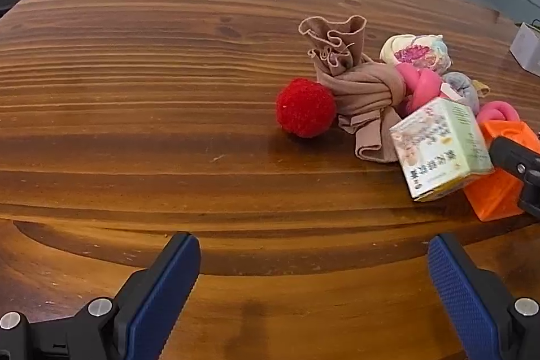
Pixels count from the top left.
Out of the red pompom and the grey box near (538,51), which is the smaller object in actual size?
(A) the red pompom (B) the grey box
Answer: A
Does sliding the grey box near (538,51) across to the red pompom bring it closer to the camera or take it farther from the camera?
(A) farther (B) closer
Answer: B
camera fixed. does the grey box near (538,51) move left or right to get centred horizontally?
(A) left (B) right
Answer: A
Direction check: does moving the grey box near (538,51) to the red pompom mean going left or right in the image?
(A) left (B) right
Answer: A
